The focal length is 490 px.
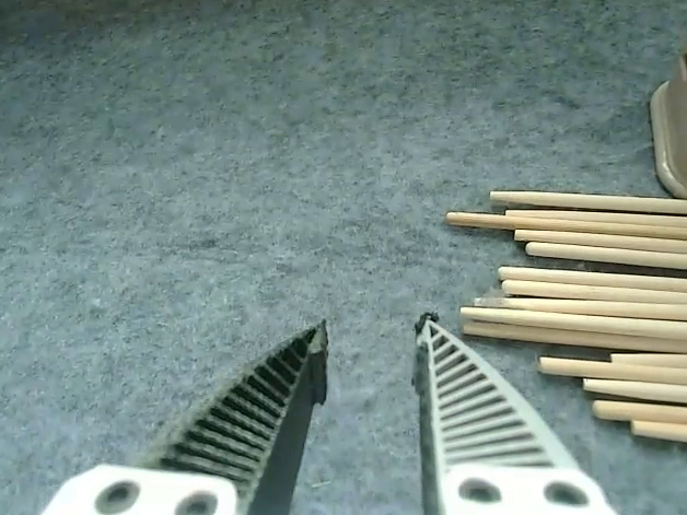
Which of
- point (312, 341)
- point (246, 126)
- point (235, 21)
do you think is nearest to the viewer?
point (312, 341)

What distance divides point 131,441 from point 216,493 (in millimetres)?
135

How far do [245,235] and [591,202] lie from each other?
0.483ft

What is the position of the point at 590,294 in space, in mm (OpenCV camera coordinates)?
(87, 13, 176)

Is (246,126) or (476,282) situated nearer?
(476,282)

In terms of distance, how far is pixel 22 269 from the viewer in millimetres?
245

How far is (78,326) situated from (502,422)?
19.6cm

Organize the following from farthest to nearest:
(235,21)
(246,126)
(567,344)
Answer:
(235,21), (246,126), (567,344)

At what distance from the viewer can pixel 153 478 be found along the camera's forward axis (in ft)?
0.25

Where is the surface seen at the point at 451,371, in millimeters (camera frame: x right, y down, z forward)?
(23, 25, 108)

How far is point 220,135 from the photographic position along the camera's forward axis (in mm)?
269

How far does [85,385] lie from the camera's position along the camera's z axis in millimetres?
204

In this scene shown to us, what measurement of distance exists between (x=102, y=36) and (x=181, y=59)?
80 millimetres

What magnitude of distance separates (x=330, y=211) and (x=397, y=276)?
0.05 meters

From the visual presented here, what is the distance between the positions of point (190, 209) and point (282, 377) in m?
0.16

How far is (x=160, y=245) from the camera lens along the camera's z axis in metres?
0.23

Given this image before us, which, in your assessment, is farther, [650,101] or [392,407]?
[650,101]

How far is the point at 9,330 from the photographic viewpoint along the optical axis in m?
0.23

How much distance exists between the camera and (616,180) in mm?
206

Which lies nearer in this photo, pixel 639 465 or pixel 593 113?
pixel 639 465

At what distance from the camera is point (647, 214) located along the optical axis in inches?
7.62

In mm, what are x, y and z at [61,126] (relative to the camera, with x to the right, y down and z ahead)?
(-172, -80, 301)

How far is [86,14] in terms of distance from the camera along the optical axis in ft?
1.21
